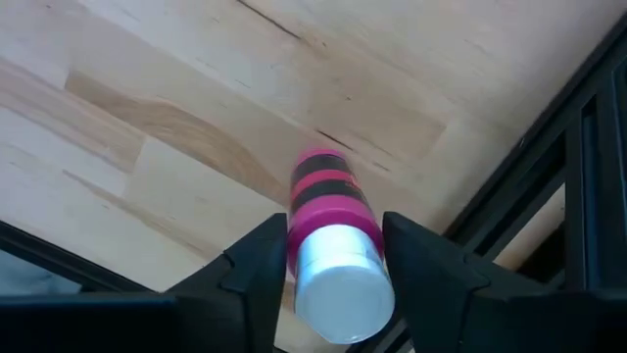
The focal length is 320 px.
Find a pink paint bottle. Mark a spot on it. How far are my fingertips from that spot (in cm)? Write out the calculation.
Where the fingertips would meet: pixel (342, 229), depth ≈ 10.9 cm
Pink paint bottle: pixel (345, 293), depth ≈ 8.0 cm
Ahead = object depth − fingertip depth = 8.0 − 10.9 = -2.9 cm
Right of the fingertips ≈ -0.2 cm
Down from the fingertips ≈ 1.1 cm
Straight-line distance = √(ahead² + right² + down²) = √((-2.9)² + (-0.2)² + 1.1²) = 3.1 cm
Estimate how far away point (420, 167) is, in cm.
17.3
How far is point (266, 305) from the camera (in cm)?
7.8
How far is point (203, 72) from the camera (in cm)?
15.9
